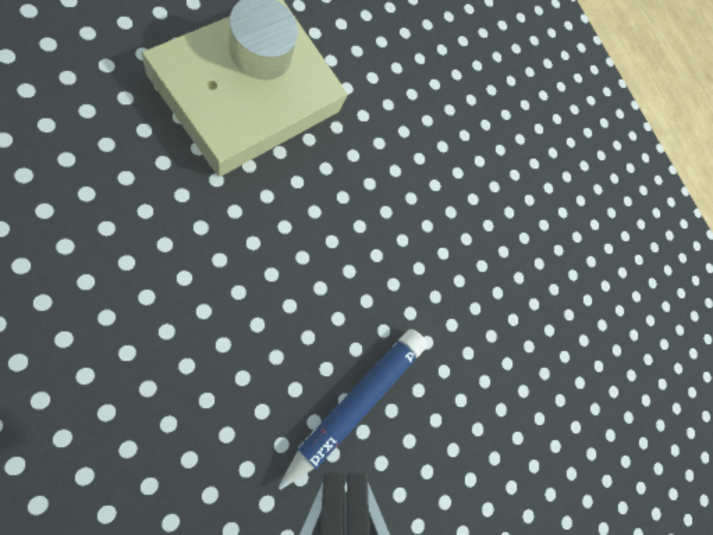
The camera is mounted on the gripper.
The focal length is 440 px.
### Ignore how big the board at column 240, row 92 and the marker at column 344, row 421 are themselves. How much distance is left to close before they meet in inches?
4.6

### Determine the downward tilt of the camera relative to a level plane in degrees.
70

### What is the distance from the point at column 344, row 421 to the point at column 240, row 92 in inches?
6.3

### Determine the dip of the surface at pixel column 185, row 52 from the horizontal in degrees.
0

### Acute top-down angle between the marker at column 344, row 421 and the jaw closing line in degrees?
44

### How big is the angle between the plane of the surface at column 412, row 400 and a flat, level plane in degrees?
0

